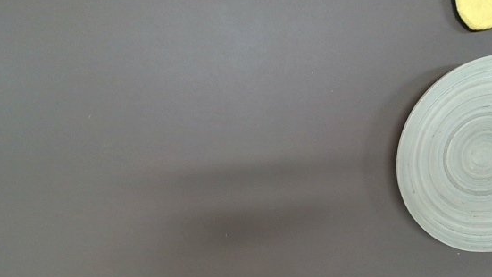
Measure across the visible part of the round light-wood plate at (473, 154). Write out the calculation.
Actual size ≈ 28.8 cm
Opposite edges: (468, 62), (468, 250)
Size in pixels = 250 - 62 = 188 px
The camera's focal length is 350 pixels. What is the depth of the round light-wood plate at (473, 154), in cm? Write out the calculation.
Depth = focal length * actual size / size in pixels = 350 * 28.8 / 188 = 53.6 cm
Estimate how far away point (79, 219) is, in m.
0.56
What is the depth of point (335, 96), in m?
0.52
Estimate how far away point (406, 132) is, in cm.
50.9
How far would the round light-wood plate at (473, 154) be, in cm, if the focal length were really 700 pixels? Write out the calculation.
Depth = focal length * actual size / size in pixels = 700 * 28.8 / 188 = 107.2 cm
